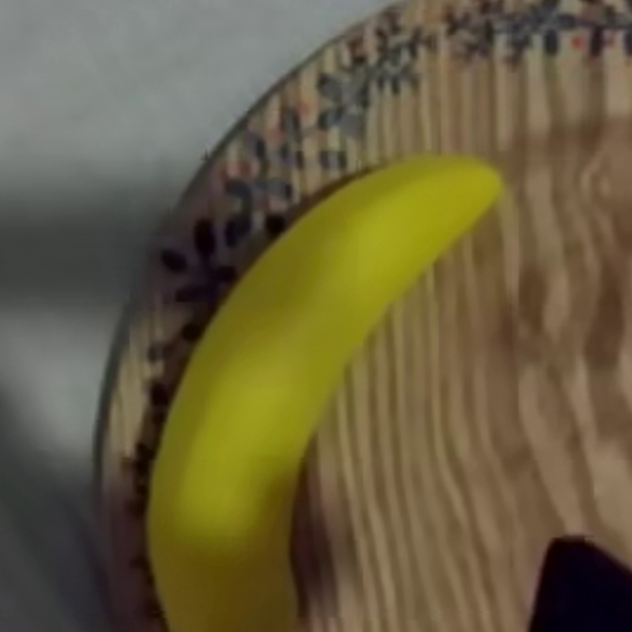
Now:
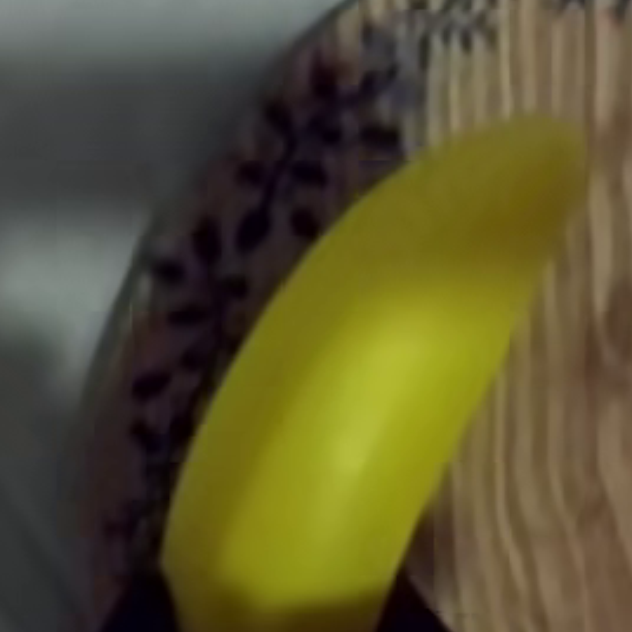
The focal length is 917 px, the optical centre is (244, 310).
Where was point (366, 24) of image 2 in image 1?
[321, 77]
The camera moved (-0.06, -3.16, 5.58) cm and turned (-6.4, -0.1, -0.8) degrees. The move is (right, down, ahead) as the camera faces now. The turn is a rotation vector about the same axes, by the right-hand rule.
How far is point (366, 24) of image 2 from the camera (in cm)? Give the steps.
Same point in image 1: (321, 77)
Lens distortion: too large to triangulate
Depth by eye: about 18.5 cm
